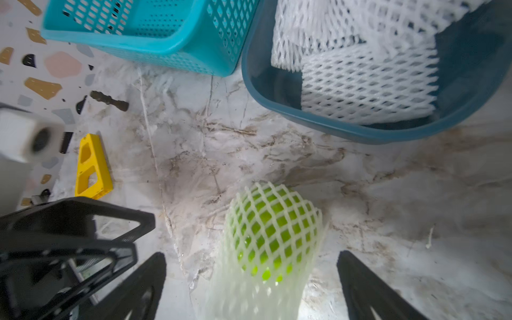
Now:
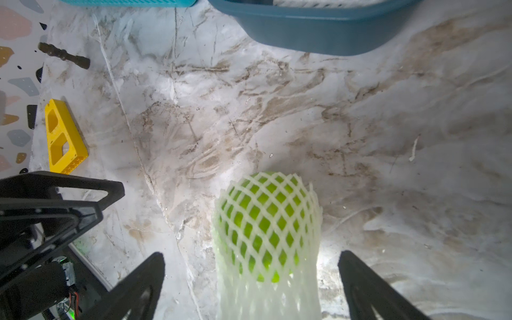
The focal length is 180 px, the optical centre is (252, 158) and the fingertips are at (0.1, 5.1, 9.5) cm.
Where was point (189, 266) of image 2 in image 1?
[199, 318]
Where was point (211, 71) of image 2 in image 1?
[239, 132]
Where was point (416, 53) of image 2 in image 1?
[429, 149]
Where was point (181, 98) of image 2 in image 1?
[209, 152]
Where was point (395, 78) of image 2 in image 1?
[409, 168]
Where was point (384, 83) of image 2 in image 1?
[399, 171]
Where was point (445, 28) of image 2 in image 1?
[454, 132]
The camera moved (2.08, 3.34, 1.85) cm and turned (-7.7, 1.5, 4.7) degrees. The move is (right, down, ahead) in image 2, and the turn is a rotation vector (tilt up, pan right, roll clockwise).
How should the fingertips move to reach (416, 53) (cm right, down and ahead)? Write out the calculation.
Same point in image 1: (429, 149)
Lens distortion: small, but non-square pixels can throw off triangulation
Depth ≈ 13.2 cm
Right of the camera ≈ 12.1 cm
Down from the camera ≈ -7.3 cm
Offset = (right, down, depth) − fingertips = (12.1, -7.3, 13.2) − (0.1, 5.1, 9.5) = (12.0, -12.4, 3.7) cm
Is that point where the fingertips would close? no
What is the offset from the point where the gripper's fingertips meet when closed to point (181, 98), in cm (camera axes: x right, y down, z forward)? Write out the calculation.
Same point in image 1: (209, 152)
Lens distortion: small, but non-square pixels can throw off triangulation
Depth ≈ 22.1 cm
Right of the camera ≈ -8.8 cm
Down from the camera ≈ -6.9 cm
Offset = (right, down, depth) − fingertips = (-8.8, -6.9, 22.1) − (0.1, 5.1, 9.5) = (-8.9, -12.0, 12.6) cm
Is that point where the fingertips would close? no
